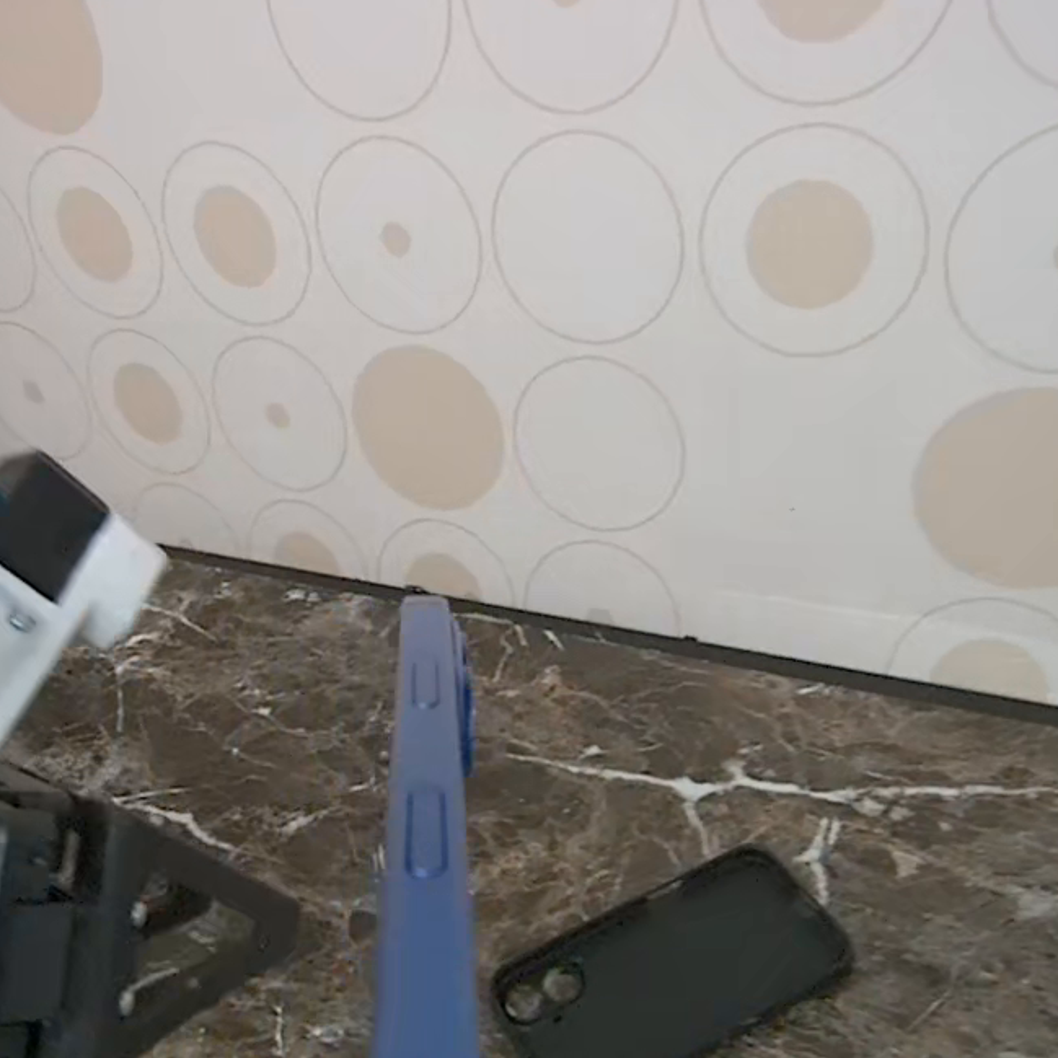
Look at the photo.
How broad is the black phone case seen at (693, 962) in inches? Roughly is fine. Digits only. 3
Need the black phone case seen at (693, 962)'s length. [inches] Roughly is fine. Digits only. 6
